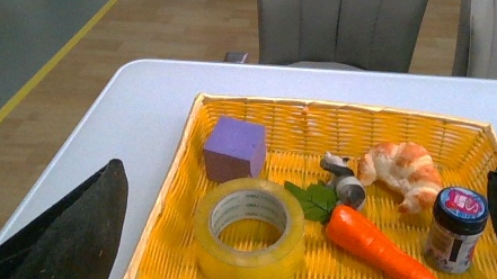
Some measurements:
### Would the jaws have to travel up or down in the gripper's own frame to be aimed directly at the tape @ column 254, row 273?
For pointing at the tape @ column 254, row 273, the required vertical shift in the end effector's frame is down.

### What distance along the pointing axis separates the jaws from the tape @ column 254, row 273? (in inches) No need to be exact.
The remaining forward travel before the fingers are even with the tape @ column 254, row 273 is 7 in.

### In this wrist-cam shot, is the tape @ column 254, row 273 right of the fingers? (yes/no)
no

